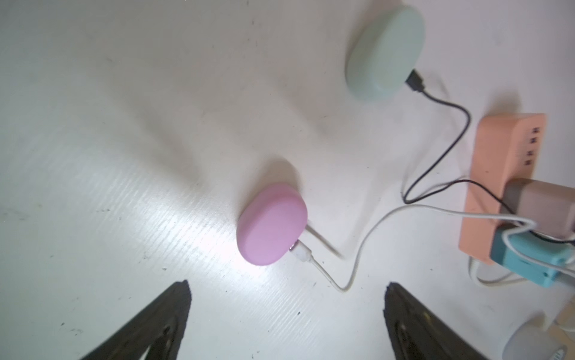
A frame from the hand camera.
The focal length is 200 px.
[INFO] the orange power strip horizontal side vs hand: right
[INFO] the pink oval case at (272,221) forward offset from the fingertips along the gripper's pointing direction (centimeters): 6
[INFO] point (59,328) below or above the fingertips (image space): below
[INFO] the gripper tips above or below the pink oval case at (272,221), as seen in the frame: below
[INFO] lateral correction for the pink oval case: left
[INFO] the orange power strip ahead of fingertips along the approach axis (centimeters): 13
